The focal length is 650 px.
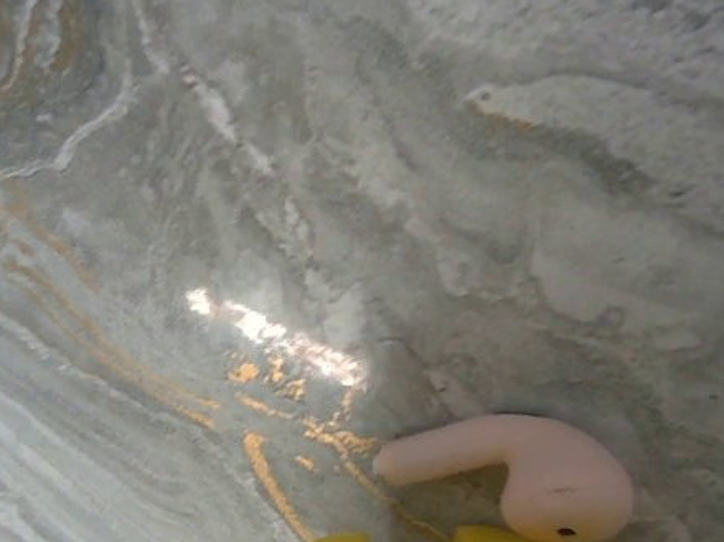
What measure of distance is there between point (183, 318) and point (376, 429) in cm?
3.4

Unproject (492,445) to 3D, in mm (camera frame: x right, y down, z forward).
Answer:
(17, 22, 80)

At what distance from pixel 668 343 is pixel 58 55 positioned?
9.0 cm

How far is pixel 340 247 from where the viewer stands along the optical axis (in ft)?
0.279

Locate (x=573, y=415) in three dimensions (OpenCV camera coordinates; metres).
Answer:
(0.027, 0.018, 0.078)

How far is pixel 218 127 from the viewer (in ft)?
0.288

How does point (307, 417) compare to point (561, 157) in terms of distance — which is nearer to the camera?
point (561, 157)

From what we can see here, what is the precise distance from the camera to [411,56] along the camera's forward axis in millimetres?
75

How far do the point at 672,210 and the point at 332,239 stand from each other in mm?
41

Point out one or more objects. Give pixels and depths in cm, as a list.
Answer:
- tabletop [670, 163]: 6.7 cm

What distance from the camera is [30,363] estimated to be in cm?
11.4

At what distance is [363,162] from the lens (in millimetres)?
81

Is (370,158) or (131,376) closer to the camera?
(370,158)

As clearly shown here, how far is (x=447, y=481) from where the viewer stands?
0.289 ft

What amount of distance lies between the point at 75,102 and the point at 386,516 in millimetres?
75

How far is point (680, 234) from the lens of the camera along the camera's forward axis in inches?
2.70

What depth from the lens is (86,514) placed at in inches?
4.70
